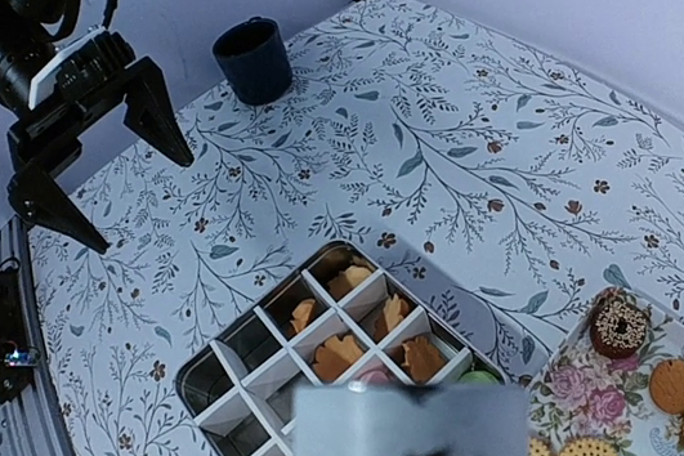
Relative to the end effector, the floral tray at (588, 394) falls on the right.
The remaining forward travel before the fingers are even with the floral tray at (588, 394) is 13.3 centimeters.
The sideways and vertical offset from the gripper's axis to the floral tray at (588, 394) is 13.8 centimeters right and 16.2 centimeters down.
